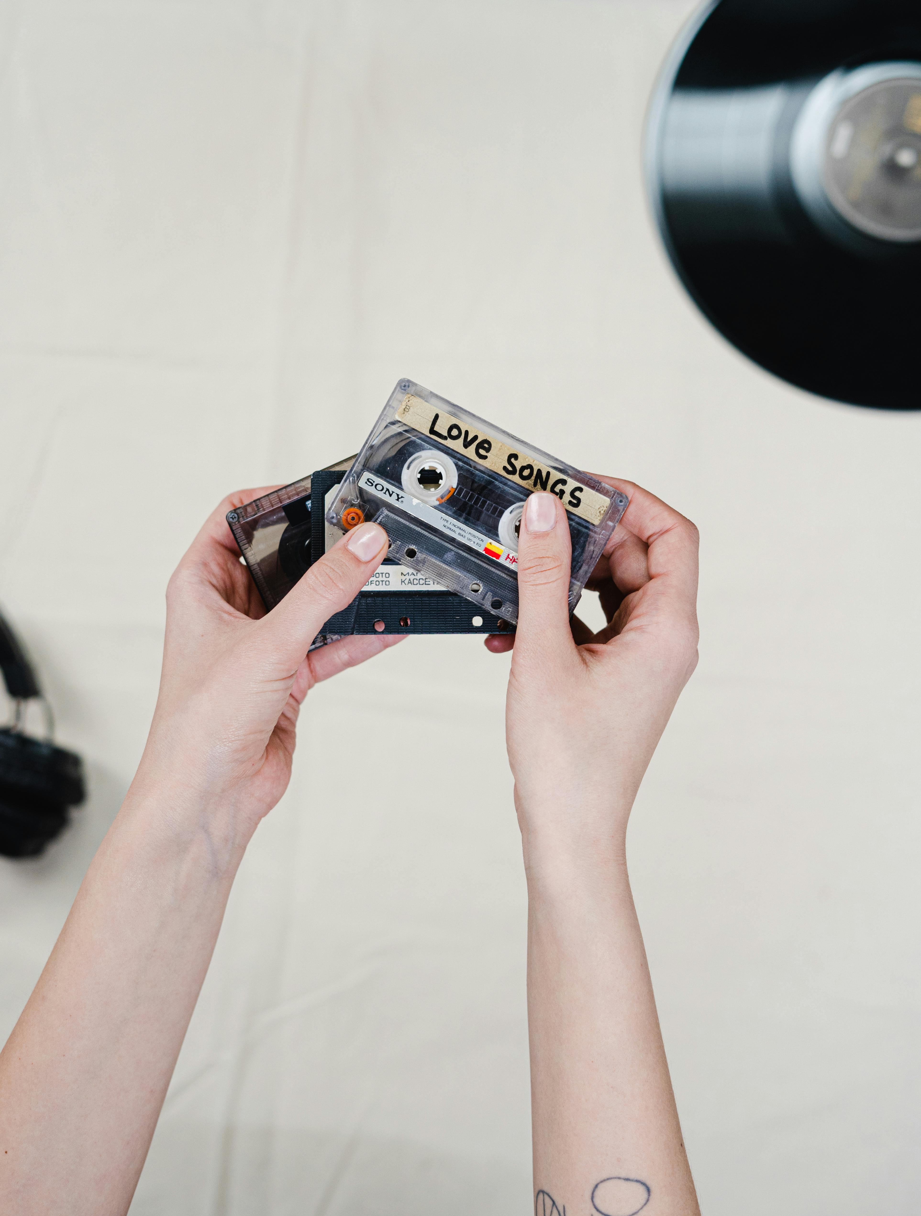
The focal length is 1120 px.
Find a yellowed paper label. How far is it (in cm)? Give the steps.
Pixel: (501, 459)
Edges: (401, 405), (605, 512)
Apparent size = √((605 - 401)² + (512 - 405)²) = 230 px
Real size ≈ 9.0 cm
Depth = focal length × real size / apparent size = 1120 × 9.0 / 230 = 43.8 cm
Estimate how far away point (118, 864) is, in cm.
38.0
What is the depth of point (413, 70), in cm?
62.9
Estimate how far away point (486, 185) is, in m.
0.624
